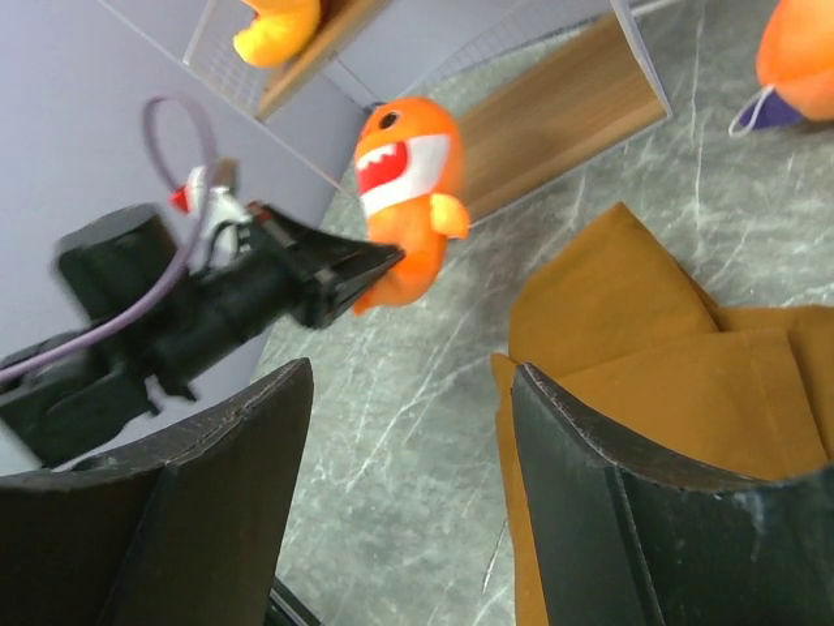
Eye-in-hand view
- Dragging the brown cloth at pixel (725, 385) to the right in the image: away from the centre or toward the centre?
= away from the centre
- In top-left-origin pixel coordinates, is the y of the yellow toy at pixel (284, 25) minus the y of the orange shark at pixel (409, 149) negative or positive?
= negative
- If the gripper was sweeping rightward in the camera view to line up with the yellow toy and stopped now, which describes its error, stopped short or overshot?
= overshot
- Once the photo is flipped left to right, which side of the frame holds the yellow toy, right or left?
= right
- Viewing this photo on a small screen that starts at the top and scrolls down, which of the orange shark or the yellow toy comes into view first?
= the yellow toy
